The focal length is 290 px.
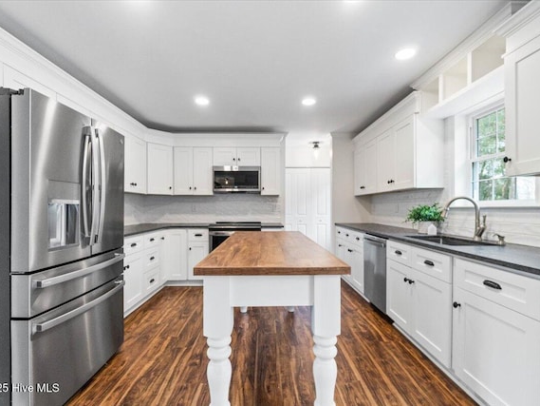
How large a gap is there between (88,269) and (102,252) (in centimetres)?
21

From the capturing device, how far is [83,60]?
2.54 m

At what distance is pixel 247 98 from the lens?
343 cm

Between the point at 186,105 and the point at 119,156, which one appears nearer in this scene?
the point at 119,156

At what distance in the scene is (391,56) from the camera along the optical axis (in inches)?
95.7

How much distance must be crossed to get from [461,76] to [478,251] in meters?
1.74

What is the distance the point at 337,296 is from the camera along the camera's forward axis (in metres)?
1.30

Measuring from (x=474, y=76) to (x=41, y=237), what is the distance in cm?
310

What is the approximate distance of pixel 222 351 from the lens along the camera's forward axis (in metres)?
1.30

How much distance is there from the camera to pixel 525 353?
131 cm

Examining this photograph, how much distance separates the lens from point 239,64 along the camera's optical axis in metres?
2.59

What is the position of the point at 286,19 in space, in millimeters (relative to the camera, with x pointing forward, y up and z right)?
(1952, 1255, 113)

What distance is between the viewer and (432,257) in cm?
207

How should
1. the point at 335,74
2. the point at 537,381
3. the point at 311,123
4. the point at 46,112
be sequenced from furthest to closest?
the point at 311,123 → the point at 335,74 → the point at 46,112 → the point at 537,381

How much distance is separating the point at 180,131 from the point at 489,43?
14.1 feet

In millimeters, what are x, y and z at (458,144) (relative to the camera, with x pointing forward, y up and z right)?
(2780, 582, 1872)

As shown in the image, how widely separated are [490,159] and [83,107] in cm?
385

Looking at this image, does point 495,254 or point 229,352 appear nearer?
point 229,352

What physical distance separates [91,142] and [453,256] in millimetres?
2471

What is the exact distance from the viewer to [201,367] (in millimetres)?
2109

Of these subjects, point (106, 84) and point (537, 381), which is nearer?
point (537, 381)

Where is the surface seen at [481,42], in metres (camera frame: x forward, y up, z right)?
(2.07, 1.18, 1.57)

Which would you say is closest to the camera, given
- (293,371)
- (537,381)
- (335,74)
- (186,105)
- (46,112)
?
(537,381)
